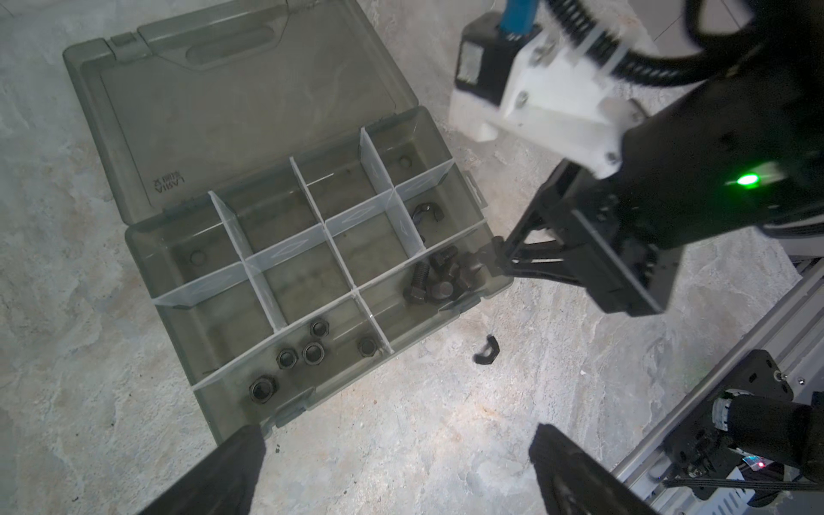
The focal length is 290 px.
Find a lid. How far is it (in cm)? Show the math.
Position in the image: (230, 86)
Edge pixels: (93, 138), (371, 27)
Apparent span = √((371 − 93)² + (138 − 27)²) = 299 px
Real span ≈ 30.2 cm
Distance from the camera = focal length × real span ÷ apparent span = 290 × 30.2 ÷ 299 = 29.3 cm
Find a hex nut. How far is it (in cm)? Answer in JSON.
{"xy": [264, 385], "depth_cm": 27.4}
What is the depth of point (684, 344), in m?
0.370
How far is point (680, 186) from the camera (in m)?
0.124
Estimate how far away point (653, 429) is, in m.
0.345
